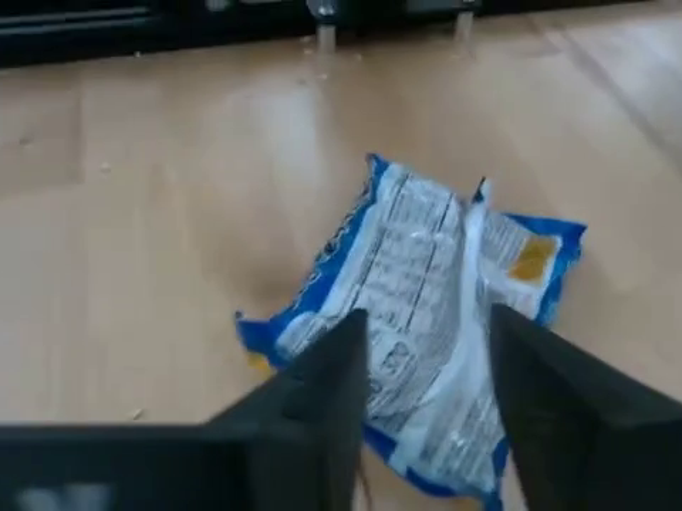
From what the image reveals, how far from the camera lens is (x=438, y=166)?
0.823 feet

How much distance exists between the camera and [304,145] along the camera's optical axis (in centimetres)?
25.7

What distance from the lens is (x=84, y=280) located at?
204 mm

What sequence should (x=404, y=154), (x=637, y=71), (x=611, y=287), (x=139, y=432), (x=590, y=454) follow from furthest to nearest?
(x=637, y=71), (x=404, y=154), (x=611, y=287), (x=590, y=454), (x=139, y=432)

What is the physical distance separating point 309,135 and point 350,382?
0.207 m

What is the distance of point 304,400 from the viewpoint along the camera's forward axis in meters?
0.064

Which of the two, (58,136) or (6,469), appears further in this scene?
(58,136)

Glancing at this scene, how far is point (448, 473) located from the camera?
13.4 centimetres

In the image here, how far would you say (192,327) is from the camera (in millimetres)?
193

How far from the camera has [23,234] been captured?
217mm

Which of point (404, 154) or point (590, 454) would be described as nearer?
point (590, 454)

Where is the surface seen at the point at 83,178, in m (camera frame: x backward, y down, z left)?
(-0.237, -0.038, 0.126)

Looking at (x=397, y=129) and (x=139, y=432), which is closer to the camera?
(x=139, y=432)

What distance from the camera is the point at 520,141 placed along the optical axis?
0.266m

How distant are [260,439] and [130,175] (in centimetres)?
22.8

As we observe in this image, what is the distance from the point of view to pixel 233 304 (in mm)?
200

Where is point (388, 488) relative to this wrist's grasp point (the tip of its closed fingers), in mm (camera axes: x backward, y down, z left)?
(-52, 63, 4)

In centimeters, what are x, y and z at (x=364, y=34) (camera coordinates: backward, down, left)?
(-32.7, -15.8, -1.7)

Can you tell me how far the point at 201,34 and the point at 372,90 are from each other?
0.119m

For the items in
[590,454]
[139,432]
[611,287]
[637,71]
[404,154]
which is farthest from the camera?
[637,71]

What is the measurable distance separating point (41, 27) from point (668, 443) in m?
0.354

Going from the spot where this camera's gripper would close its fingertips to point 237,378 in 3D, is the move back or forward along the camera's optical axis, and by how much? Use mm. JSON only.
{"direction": "forward", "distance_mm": 74}

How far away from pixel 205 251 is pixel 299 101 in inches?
4.61

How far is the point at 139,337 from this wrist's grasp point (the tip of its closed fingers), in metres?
0.131

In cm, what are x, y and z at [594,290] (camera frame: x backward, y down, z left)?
(-20.8, 1.7, -12.1)

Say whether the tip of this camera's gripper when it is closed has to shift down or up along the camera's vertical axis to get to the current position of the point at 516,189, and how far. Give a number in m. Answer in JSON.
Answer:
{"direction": "up", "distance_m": 0.055}

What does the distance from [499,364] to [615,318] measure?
0.466 feet
